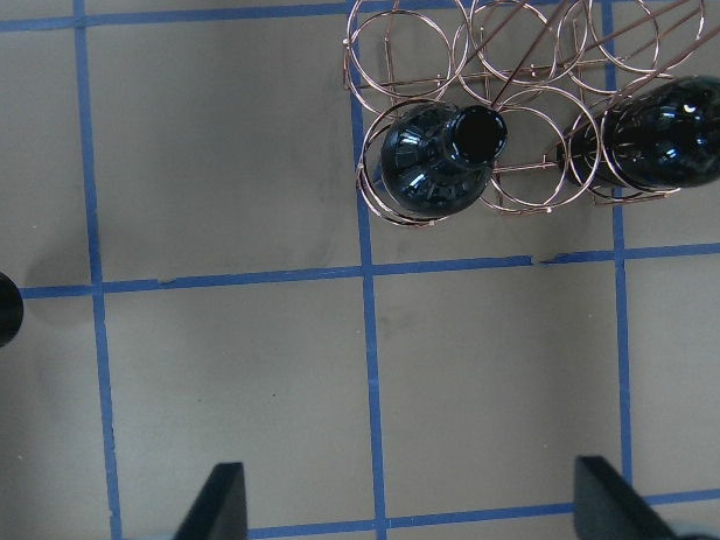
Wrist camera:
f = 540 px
How far from point (96,144) is point (285,342), in millimetres? Answer: 246 mm
please estimate depth for point (96,144)
Measure in millimetres. Answer: 487 mm
Can you tell how far point (374,46) is from the camera, in millimetres? Answer: 490 mm
